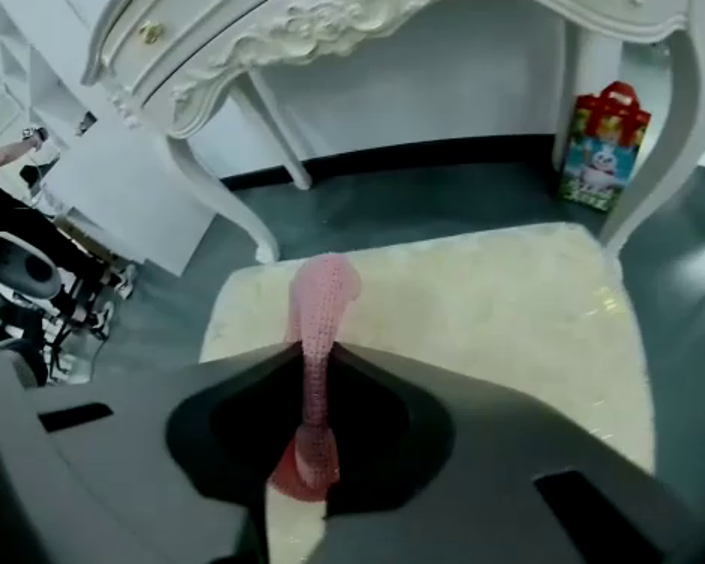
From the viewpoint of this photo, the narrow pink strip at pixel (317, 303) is 0.103 m away.
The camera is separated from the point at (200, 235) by 1.013 m.
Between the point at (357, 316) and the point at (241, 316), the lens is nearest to the point at (357, 316).
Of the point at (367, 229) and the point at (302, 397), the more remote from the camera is the point at (367, 229).
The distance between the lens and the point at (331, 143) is 0.732 m.
